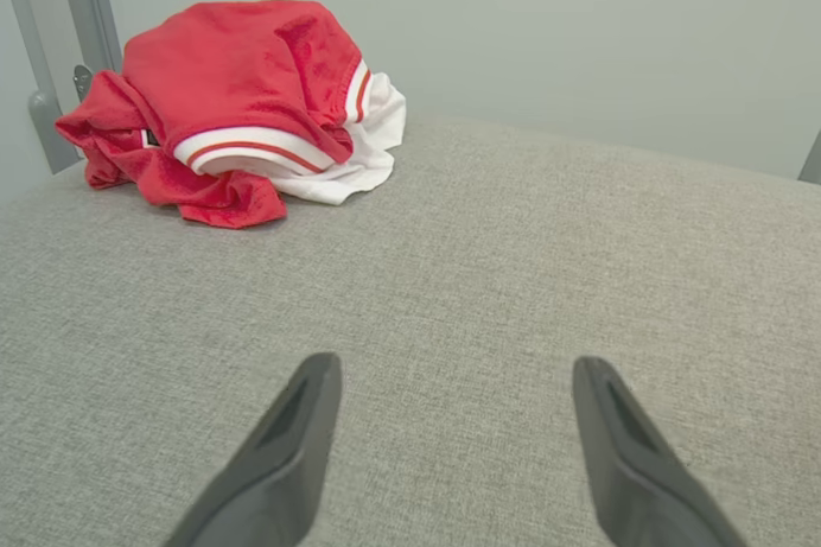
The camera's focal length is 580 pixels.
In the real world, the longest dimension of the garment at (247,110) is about 216 mm.
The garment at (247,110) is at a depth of 299 mm.
